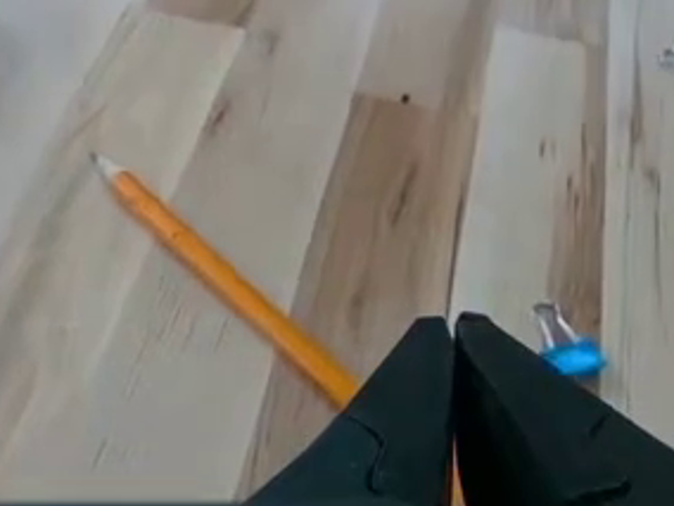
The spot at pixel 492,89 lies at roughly 26.0 cm from the camera.
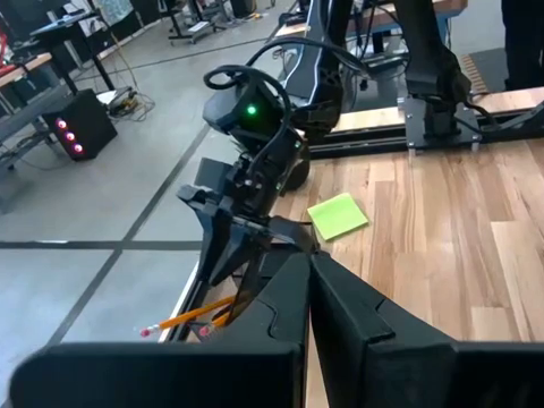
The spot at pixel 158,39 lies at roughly 603.4 cm from the camera.
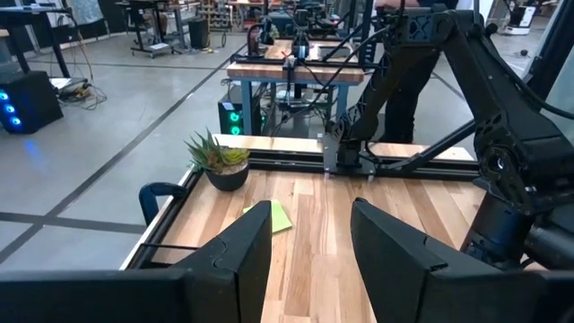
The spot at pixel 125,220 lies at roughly 176.7 cm from the camera.
